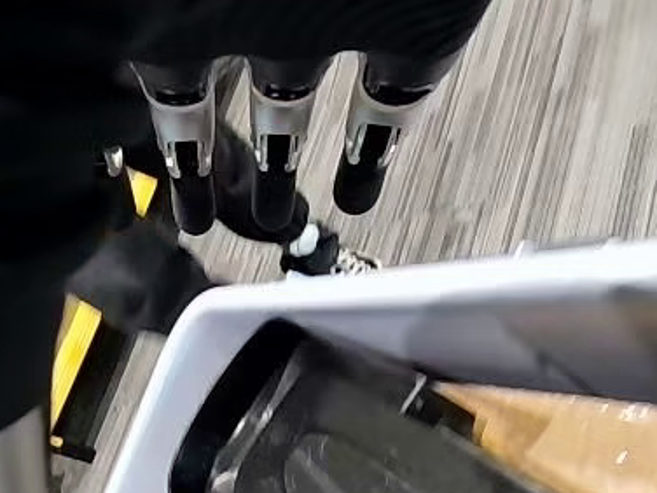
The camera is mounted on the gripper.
Work out how far the spot at pixel (643, 119) is from the camera's viewpoint.
~78cm.
Work out how far the spot at pixel (640, 13) is from the camera's viewpoint.
~87cm.
Work out how far the spot at pixel (505, 397) is from the camera's viewpoint.
~24cm.
